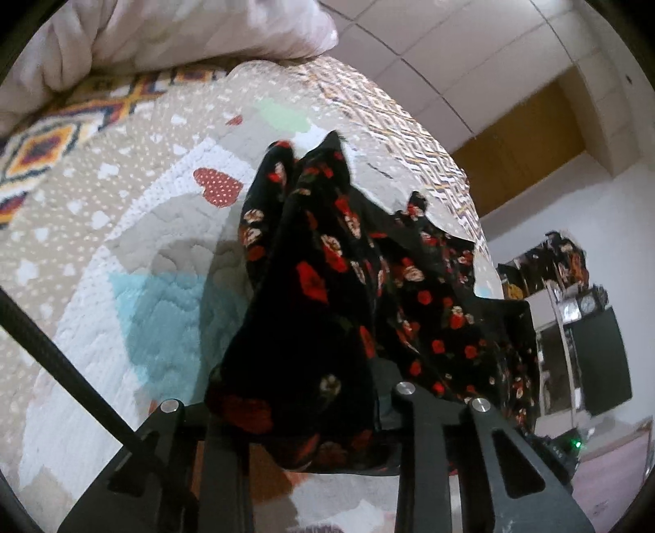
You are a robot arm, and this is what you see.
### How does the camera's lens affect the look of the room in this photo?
The wide-angle lens bends the scene, making the room look curved and tilted.

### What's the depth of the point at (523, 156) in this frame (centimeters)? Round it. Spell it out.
Two hundred one centimetres

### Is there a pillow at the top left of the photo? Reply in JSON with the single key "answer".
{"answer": "yes"}

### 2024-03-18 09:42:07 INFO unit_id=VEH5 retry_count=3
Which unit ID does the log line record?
VEH5

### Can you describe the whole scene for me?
A gripper is holding or touching a dark cloth with a red floral print above a bed with a patchwork-style patterned cover. A pale pillow lies at the top left, and on the right, beyond a tiled floor, there is a white wall and furniture with assorted items on it.

